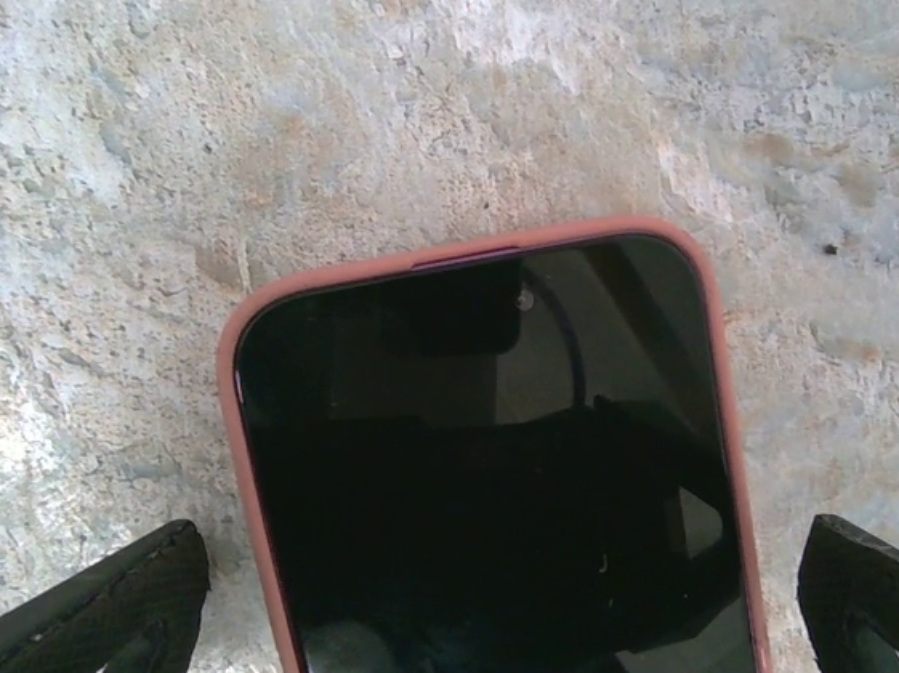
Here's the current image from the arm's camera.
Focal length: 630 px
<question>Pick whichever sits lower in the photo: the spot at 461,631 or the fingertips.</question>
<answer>the spot at 461,631</answer>
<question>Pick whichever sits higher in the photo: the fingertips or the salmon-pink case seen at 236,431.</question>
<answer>the salmon-pink case seen at 236,431</answer>
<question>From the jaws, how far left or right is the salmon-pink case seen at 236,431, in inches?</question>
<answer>left 1.5 in</answer>
